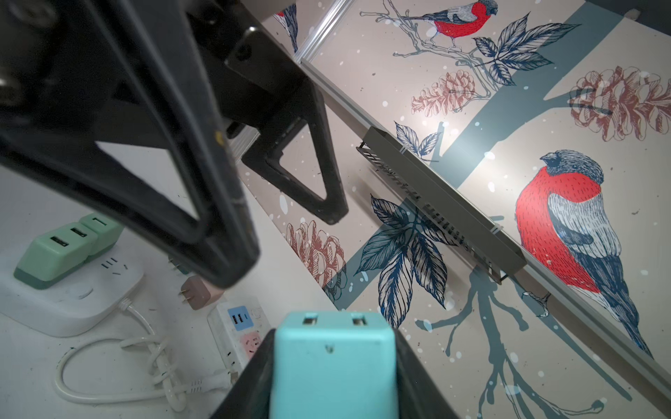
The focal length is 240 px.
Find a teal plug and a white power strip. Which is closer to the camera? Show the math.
Teal plug: at (59, 250), depth ≈ 20.7 cm
White power strip: at (238, 322), depth ≈ 34.3 cm
Compare the depths: 20.7 < 34.3
Closer: teal plug
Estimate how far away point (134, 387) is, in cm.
23.6
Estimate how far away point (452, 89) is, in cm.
65.1
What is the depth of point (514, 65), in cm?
60.6
